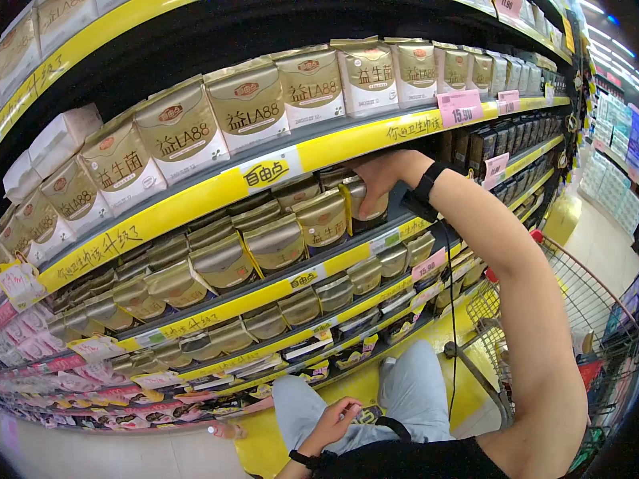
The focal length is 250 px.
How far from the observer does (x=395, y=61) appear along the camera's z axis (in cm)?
29.2

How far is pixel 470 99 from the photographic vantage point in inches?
14.07

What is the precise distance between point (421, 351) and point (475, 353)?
61.4 cm

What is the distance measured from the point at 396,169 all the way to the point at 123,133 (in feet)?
1.290

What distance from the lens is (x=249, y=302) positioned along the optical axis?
0.451m

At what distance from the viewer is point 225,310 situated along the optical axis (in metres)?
0.439

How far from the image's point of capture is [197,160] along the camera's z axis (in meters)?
0.265

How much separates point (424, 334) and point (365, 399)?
1.548 feet

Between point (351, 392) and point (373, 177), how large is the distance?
43.42 inches

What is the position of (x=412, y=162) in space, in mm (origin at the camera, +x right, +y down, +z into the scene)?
(148, -120, 354)

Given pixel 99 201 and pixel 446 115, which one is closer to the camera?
pixel 99 201

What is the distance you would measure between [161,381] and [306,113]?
0.786 meters

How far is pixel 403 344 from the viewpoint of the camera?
101.6cm

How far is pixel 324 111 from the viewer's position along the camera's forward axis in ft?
1.022

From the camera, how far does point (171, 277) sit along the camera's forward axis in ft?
1.093

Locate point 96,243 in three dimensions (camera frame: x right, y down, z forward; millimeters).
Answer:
(-305, 10, 233)

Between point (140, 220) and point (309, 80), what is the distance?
0.947 ft

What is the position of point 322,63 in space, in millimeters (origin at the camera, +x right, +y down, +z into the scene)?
(8, -232, 263)

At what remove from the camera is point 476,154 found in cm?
54.9
